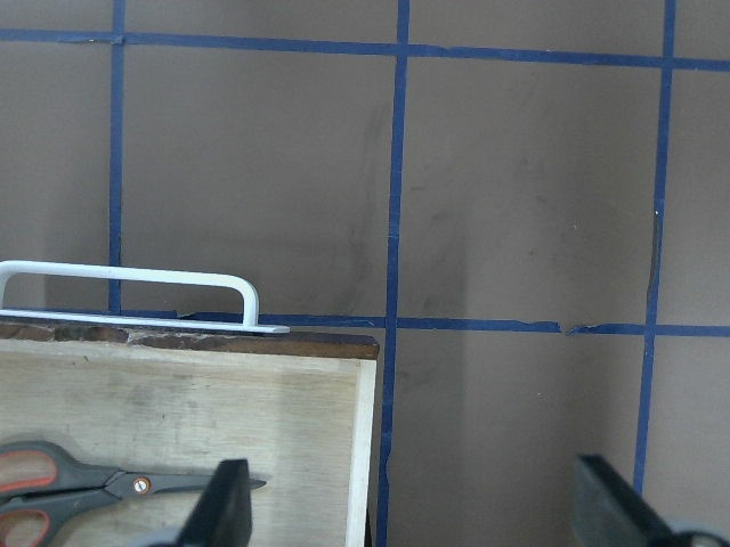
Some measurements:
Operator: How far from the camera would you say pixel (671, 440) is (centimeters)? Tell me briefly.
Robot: Measured from the camera, pixel (671, 440) is 49.5 cm away.
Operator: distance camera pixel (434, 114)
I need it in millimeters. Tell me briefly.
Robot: The camera sees pixel (434, 114) at a depth of 464 mm.
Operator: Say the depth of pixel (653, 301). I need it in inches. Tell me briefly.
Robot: Pixel (653, 301) sits 19.1 in from the camera.
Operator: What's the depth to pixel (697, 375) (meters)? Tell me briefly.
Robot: Seen from the camera, pixel (697, 375) lies at a depth of 0.491 m.
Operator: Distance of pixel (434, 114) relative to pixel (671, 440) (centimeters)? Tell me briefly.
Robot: The actual distance between pixel (671, 440) and pixel (434, 114) is close to 37.6 cm.
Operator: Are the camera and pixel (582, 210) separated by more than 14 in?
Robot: yes
